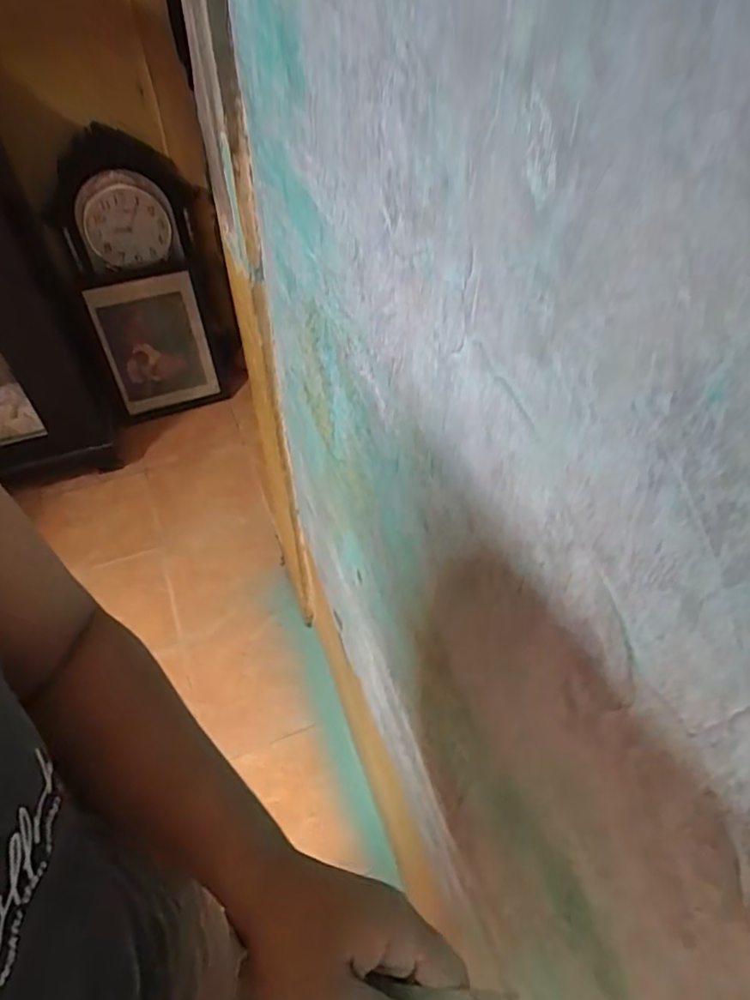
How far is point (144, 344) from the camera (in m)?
1.780
